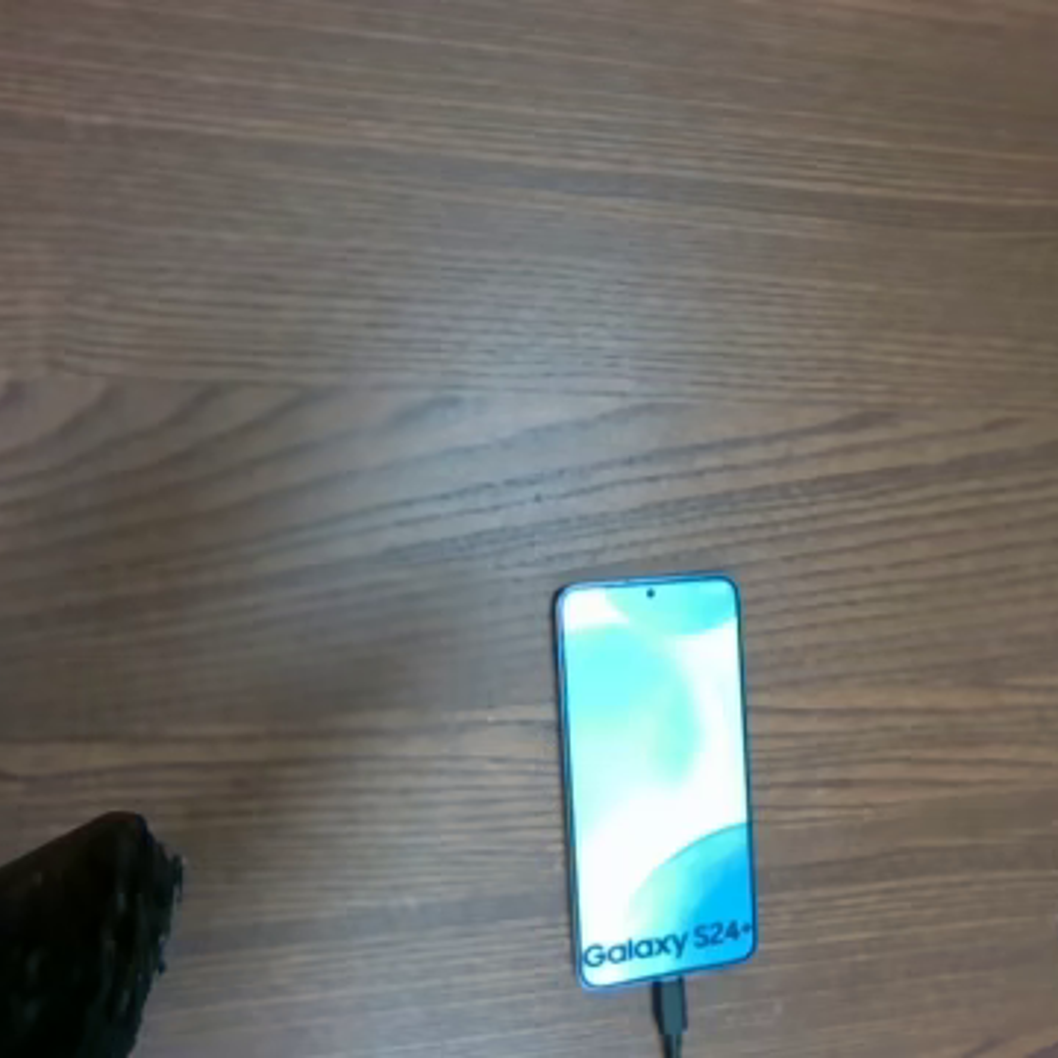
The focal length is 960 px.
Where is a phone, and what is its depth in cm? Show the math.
Pixel: (650, 674)
Edges: (645, 581), (668, 977)
Size in the image = √((668 − 645)² + (977 − 581)²) = 397 px
True size ≈ 15.7 cm
Depth = focal length × true size ÷ size in the image = 960 × 15.7 ÷ 397 = 38.0 cm
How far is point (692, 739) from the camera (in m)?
0.380
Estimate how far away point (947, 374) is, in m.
0.428
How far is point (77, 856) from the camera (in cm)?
8.3
